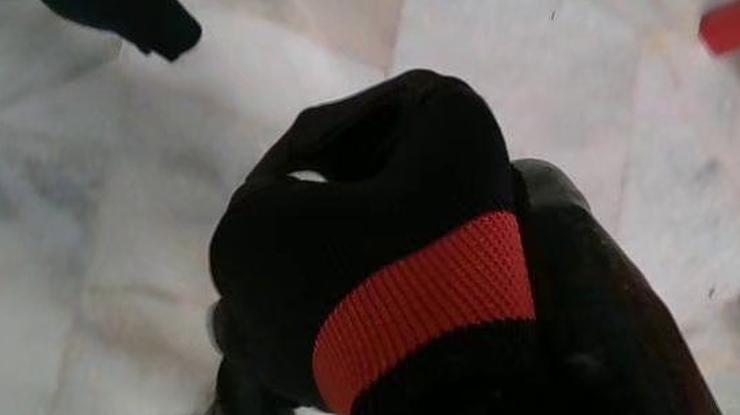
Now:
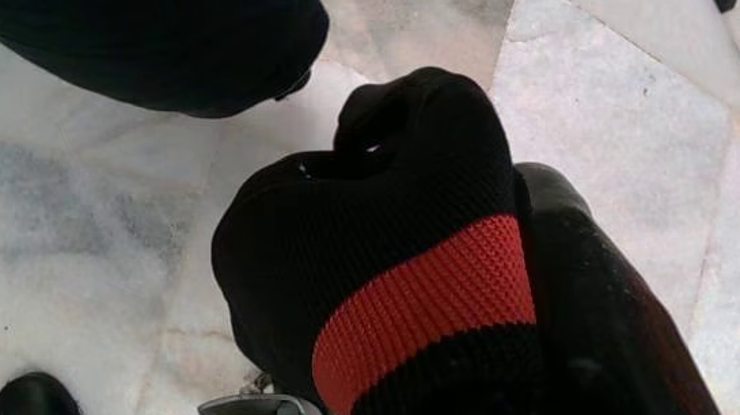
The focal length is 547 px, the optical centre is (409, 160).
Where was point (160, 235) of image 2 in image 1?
[77, 190]
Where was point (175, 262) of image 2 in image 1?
[91, 220]
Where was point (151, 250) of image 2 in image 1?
[69, 206]
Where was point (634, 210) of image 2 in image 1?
[552, 132]
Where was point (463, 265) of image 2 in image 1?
on the gripper
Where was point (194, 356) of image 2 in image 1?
[121, 306]
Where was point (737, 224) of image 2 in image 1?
[654, 137]
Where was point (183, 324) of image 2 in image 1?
[108, 276]
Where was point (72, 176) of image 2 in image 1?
out of view
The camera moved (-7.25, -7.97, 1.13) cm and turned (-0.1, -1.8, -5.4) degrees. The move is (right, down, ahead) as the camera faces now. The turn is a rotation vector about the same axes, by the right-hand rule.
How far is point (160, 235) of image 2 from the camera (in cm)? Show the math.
Same point in image 1: (77, 190)
Lens distortion: small
Without the rotation = (77, 190) rotated by (0.1, 1.8, 5.4) degrees = (99, 159)
Shift in y = 159 - 235 = -76 px
Pixels from centre = 159 - 160 = -1 px
Depth = (focal length * move down - pixels from centre * move ahead) / shift = (547 * (-7.97) - (-1) * 1.13) / (-76) = (-4359.59 - (-1.13)) / (-76) = -4358.46 / (-76) = 57.3 cm
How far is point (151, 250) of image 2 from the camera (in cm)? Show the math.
Same point in image 1: (69, 206)
Lens distortion: small
Without the rotation = (69, 206) rotated by (0.1, 1.8, 5.4) degrees = (90, 173)
Shift in y = 173 - 250 = -77 px
Pixels from centre = 173 - 160 = 13 px
Depth = (focal length * move down - pixels from centre * move ahead) / shift = (547 * (-7.97) - 13 * 1.13) / (-77) = (-4359.59 - 14.69) / (-77) = -4374.28 / (-77) = 56.8 cm
